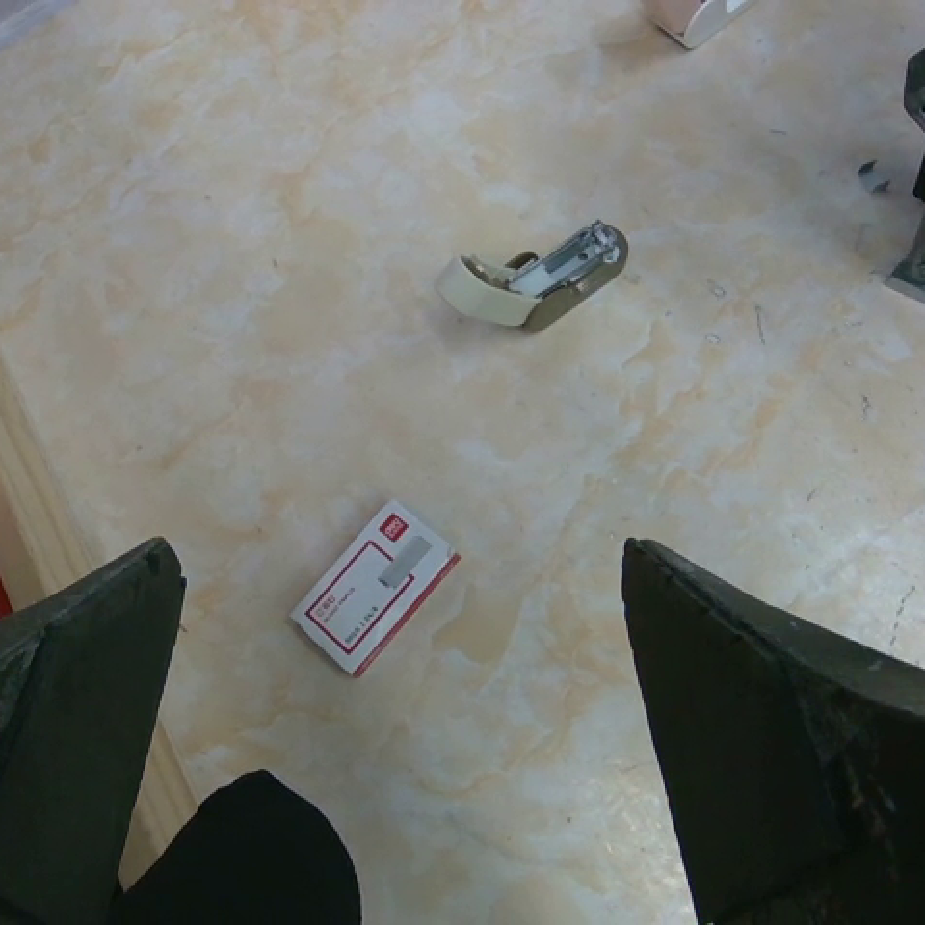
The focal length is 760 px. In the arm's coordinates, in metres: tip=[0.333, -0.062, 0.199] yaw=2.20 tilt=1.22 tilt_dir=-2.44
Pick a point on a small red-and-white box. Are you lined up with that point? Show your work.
Small red-and-white box: at (397, 559)
Spot straight below the gripper: (494, 650)
Offset right in the image ≈ -0.038 m
Offset up in the image ≈ 0.038 m
Image right, in the arm's axes = (cos(yaw), sin(yaw)) = (cos(2.20), sin(2.20)) = (-0.589, 0.808)
Image up, in the arm's axes = (-sin(yaw), cos(yaw)) = (-0.808, -0.589)
Move = offset right * image right + offset up * image up = -0.038 * (-0.589, 0.808) + 0.038 * (-0.808, -0.589) = (-0.008, -0.053) m
Target = tip + move = (0.333, -0.062) + (-0.008, -0.053) = (0.325, -0.115) m
Distance to move = sqrt((-0.008)^2 + (-0.053)^2) = 0.054 m
Lined up (within 0.02 m)? 0.054 >= 0.02, so no
